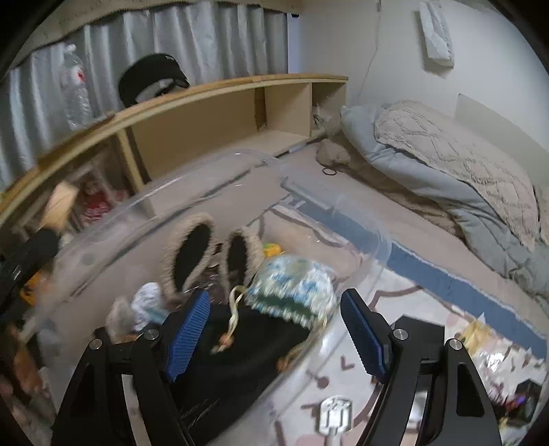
How much distance separates the camera from the quilt located at (446, 154)? Report lengths in inches. Answer in a sentence. The depth of the quilt located at (446, 154) is 17.5 inches.
If I drew a straight line from the point at (267, 111) to the quilt located at (446, 154), how long would it be? Report lengths in inches. Answer in a sentence. Taking depth into account, the point at (267, 111) and the quilt located at (446, 154) are 30.6 inches apart.
How far are the point at (130, 237) and the point at (275, 409) from each other? Report lengths in inches. Answer in a sentence. The 3D distance between the point at (130, 237) and the point at (275, 409) comes to 12.3 inches.
distance camera the point at (267, 111)
Report lengths in inches. Answer in a sentence. The z-distance from the camera to the point at (267, 111) is 34.4 inches.
